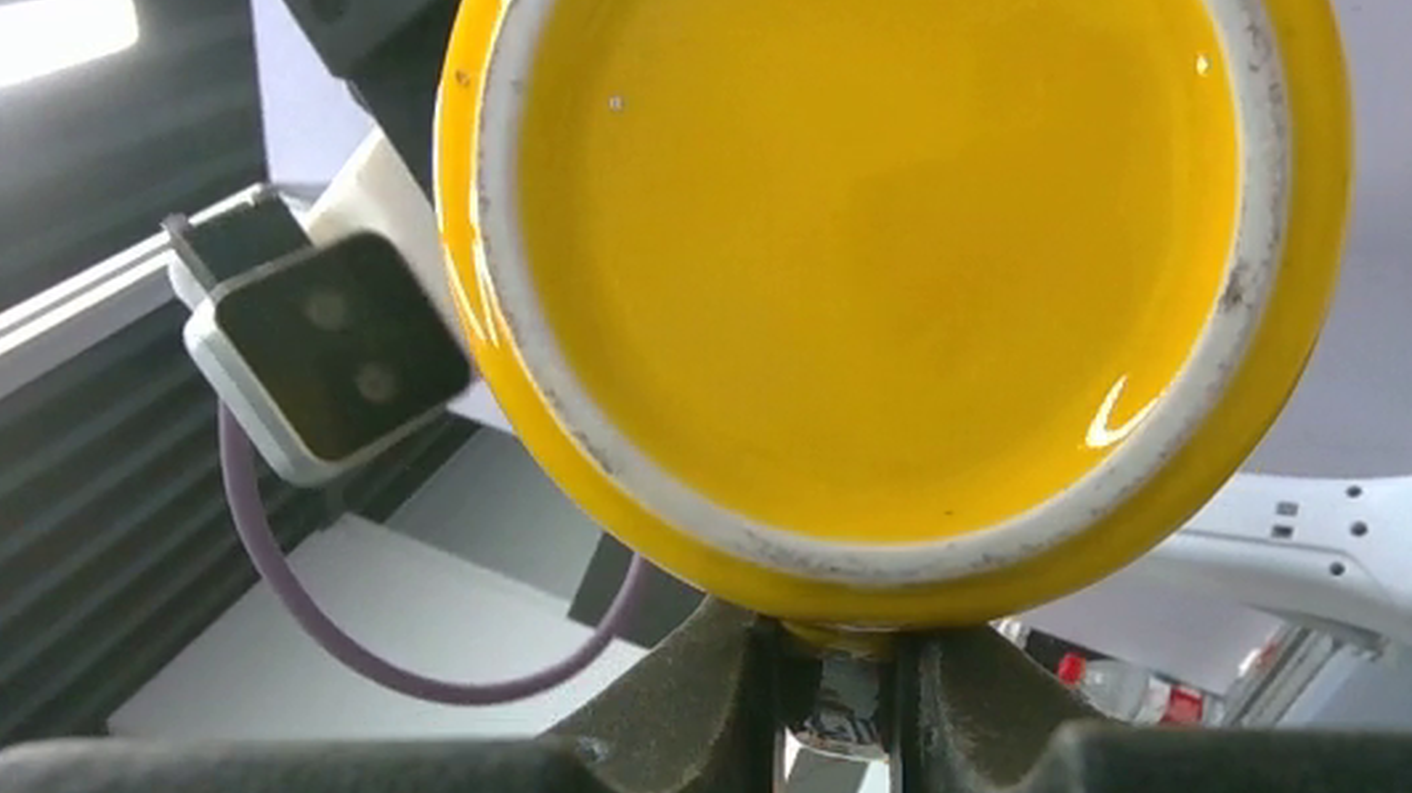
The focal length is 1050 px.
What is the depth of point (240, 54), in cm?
223.8
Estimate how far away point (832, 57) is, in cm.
9.3
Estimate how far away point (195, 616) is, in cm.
272.1
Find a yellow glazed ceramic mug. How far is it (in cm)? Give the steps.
Location: (893, 133)
Edges: (439, 206), (1344, 206)
Size in the image = 1344 - 439 = 905 px
True size ≈ 8.0 cm
Depth = focal length * true size / size in the image = 1050 * 8.0 / 905 = 9.3 cm
